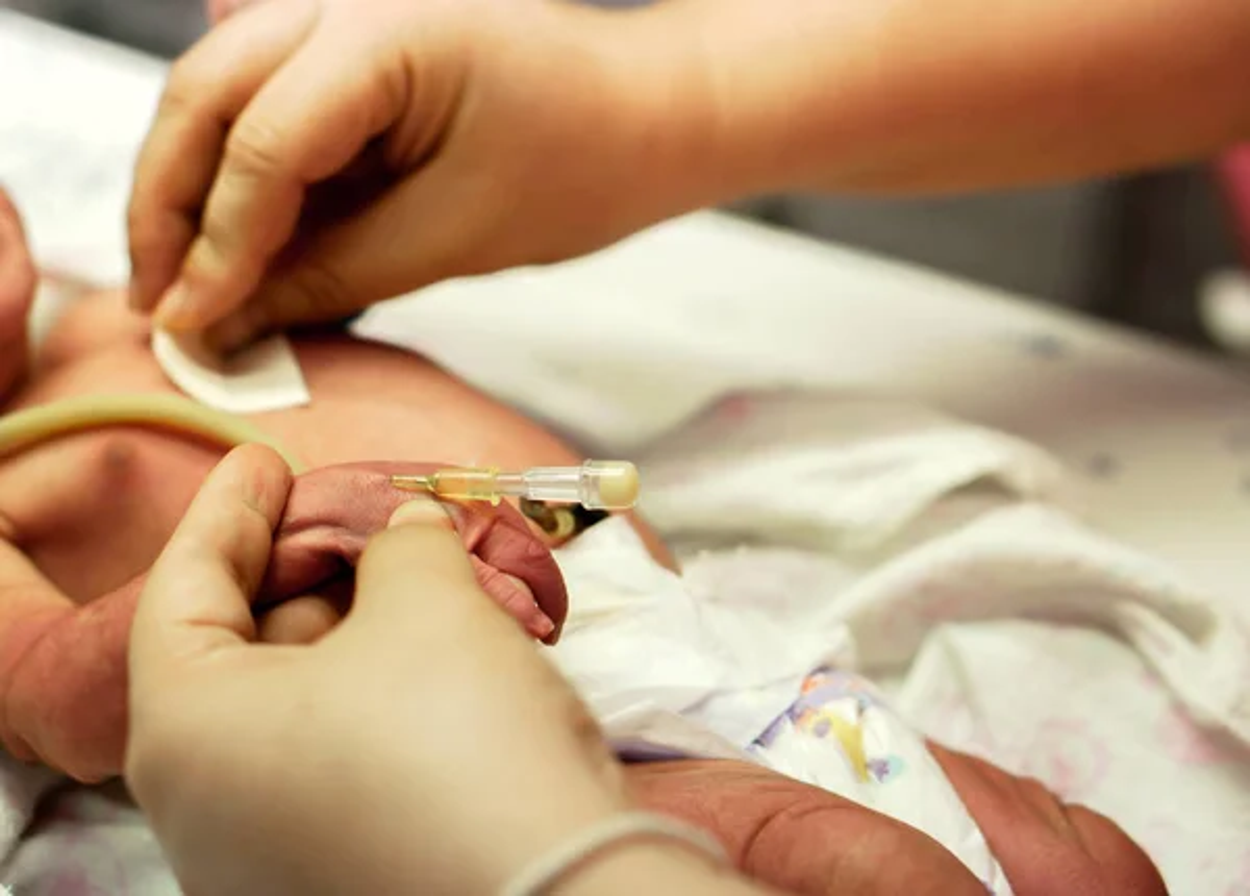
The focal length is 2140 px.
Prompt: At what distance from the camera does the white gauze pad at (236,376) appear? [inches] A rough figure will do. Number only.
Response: 18

